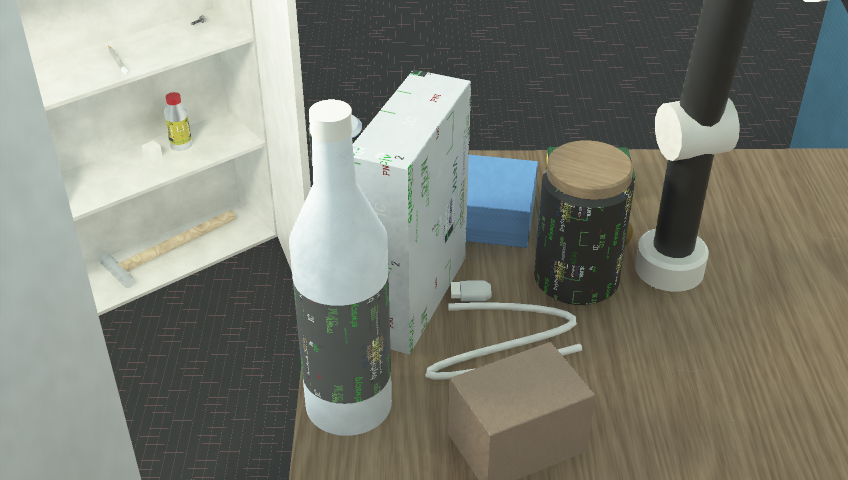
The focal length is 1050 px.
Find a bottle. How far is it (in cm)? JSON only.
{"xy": [341, 286], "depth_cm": 79.6}
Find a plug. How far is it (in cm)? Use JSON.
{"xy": [471, 290], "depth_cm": 103.0}
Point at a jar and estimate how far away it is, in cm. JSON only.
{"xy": [583, 222], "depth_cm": 96.1}
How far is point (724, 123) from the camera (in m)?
0.940
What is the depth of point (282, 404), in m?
1.983
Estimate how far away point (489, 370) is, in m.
0.865
